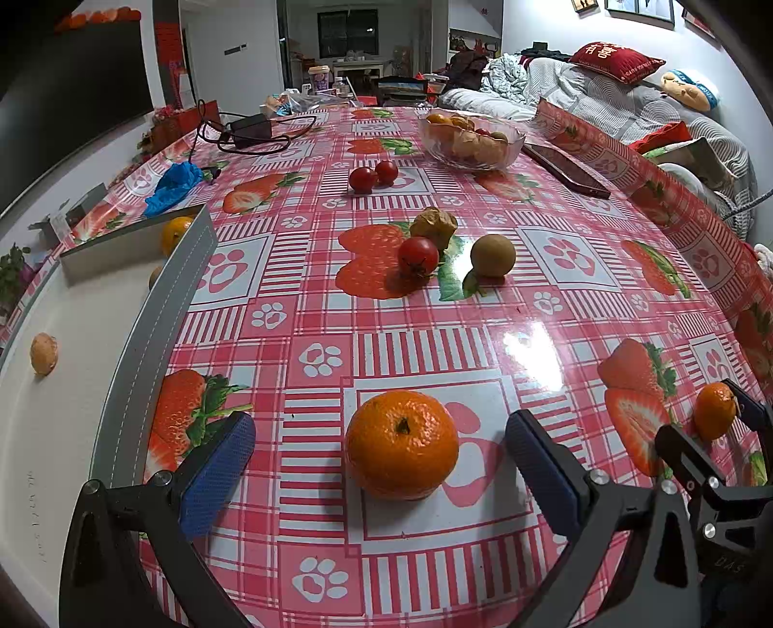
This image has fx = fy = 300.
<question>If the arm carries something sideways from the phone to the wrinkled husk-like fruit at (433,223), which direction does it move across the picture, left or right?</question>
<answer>left</answer>
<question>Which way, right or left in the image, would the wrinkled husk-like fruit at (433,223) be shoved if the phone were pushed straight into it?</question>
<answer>left</answer>
